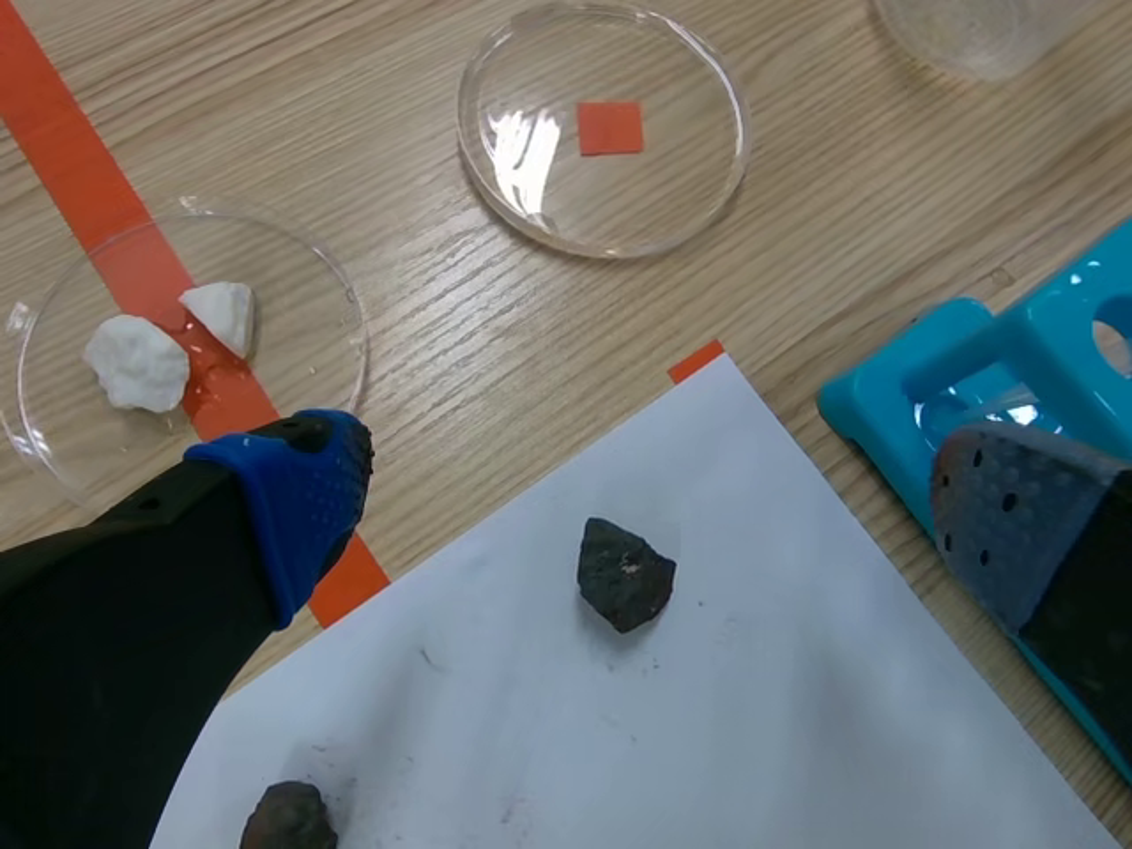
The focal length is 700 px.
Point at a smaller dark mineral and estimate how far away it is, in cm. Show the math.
Location: (623, 575)
Opposite edges: (580, 549), (662, 608)
Span in pixels = √((662 − 580)² + (608 − 549)²) = 101 px
True span ≈ 2.6 cm
Distance from the camera = focal length × true span / span in pixels = 700 × 2.6 / 101 = 18.0 cm
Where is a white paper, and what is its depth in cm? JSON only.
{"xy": [796, 708], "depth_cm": 18.2}
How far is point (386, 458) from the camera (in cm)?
18.7
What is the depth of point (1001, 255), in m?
0.226
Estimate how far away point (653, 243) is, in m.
0.212
